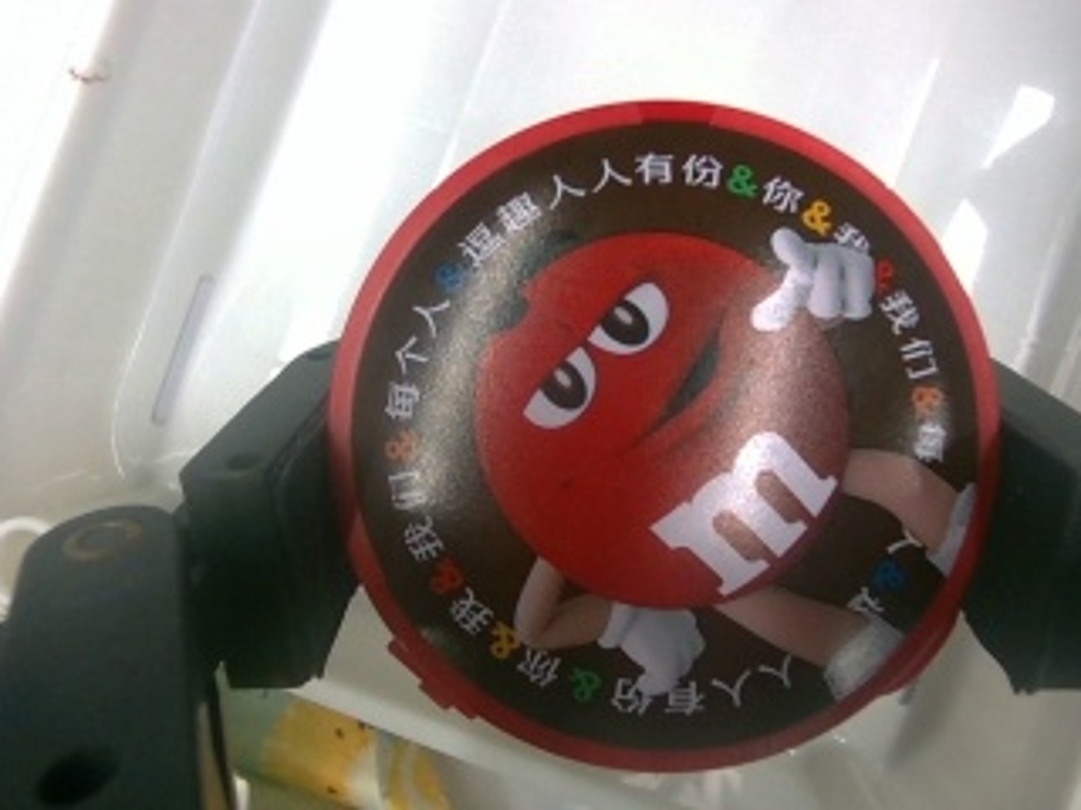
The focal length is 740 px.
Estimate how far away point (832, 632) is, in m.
0.081
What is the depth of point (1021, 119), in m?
0.156
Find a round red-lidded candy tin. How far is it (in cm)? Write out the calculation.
Position in the image: (663, 396)
Edges: (662, 102), (662, 767)
Apparent size = 767 − 102 = 665 px
Physical size ≈ 7.2 cm
Depth = focal length × physical size / apparent size = 740 × 7.2 / 665 = 8.0 cm
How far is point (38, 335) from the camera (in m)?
0.137
